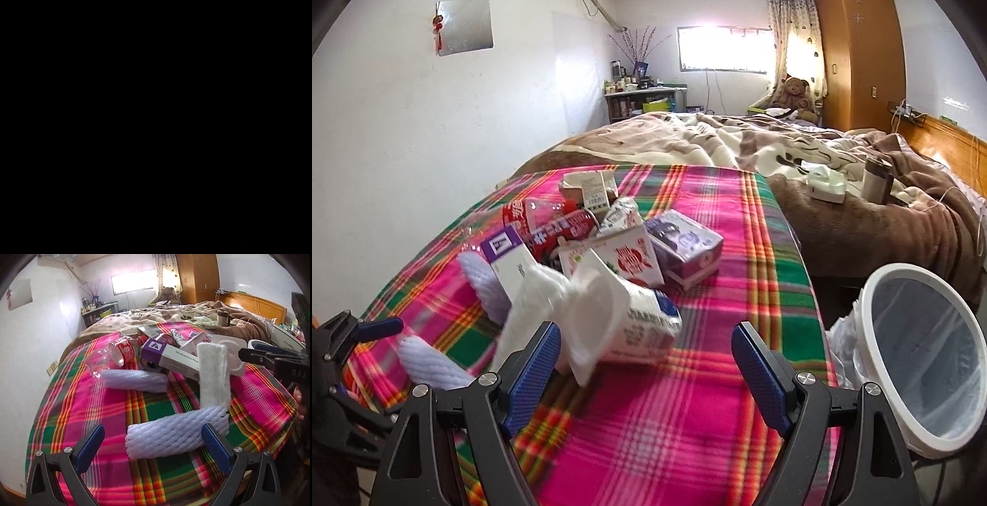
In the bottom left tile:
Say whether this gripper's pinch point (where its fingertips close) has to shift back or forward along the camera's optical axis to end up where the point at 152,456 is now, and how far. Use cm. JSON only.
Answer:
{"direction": "back", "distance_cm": 2.9}

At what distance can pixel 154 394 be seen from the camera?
0.187m

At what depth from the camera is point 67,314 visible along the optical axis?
123.6 centimetres

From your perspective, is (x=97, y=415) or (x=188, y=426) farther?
(x=97, y=415)

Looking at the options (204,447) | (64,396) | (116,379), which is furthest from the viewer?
(64,396)

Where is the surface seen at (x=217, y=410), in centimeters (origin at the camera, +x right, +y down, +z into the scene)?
(7.0, 2.2, 11.8)

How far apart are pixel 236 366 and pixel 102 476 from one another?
0.234m

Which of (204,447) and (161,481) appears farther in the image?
(204,447)

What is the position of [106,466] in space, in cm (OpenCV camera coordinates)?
(-5.6, 9.0, 11.1)

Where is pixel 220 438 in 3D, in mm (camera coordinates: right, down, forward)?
(52, 38, 78)

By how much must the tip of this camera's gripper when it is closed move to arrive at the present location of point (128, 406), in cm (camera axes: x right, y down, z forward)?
(-3.8, -1.1, 4.7)

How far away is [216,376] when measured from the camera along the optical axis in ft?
0.457

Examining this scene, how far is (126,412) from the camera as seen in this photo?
0.168 metres

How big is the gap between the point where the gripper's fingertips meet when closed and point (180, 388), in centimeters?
8.2

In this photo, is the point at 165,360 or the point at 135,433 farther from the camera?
the point at 165,360

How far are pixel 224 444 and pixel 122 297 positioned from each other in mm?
2921

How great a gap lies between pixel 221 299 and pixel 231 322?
1223 millimetres

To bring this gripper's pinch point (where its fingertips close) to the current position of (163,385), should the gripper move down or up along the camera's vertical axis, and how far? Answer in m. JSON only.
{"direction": "up", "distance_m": 0.042}

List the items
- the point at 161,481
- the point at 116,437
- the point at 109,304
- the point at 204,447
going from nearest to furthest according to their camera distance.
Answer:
1. the point at 161,481
2. the point at 204,447
3. the point at 116,437
4. the point at 109,304

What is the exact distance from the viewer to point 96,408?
180 mm

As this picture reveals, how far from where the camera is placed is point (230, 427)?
12.7 centimetres

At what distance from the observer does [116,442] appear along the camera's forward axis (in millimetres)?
134

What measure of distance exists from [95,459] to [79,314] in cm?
255.0

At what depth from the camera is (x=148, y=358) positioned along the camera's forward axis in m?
0.173

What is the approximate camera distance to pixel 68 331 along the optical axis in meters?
1.348

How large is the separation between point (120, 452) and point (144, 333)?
28.0 centimetres

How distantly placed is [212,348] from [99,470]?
218 millimetres
